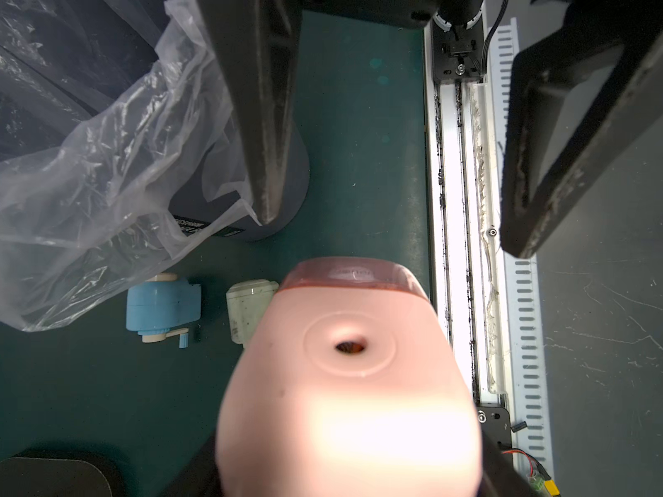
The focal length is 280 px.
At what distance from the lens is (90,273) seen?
172mm

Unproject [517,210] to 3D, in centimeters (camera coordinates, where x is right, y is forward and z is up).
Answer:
(5.8, 8.3, 1.1)

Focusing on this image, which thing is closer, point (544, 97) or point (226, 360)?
point (544, 97)

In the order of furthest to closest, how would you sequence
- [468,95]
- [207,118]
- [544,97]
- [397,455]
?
[468,95]
[207,118]
[544,97]
[397,455]

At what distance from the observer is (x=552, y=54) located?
75 mm

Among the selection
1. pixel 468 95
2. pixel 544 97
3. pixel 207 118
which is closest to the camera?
pixel 544 97

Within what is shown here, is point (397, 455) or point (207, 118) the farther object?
point (207, 118)

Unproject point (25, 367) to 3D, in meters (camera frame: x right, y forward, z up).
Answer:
(-0.479, 0.466, -0.175)

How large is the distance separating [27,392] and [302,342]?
64.0 cm

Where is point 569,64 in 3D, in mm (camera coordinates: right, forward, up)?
(65, 71, 47)

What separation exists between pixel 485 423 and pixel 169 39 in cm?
44.3

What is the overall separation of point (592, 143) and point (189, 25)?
0.14 m

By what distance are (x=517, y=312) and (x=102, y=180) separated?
417 millimetres

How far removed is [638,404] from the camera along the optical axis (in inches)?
12.50

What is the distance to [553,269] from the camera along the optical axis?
34.3cm

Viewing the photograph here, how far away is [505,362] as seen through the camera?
1.137 feet

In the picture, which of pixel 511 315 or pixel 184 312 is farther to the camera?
pixel 184 312

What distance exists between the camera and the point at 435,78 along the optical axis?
0.38 metres

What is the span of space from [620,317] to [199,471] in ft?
1.53

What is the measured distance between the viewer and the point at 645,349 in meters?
0.32

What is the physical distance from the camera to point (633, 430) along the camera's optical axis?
317mm

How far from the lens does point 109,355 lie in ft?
1.46

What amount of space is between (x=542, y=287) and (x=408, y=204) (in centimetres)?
19.6
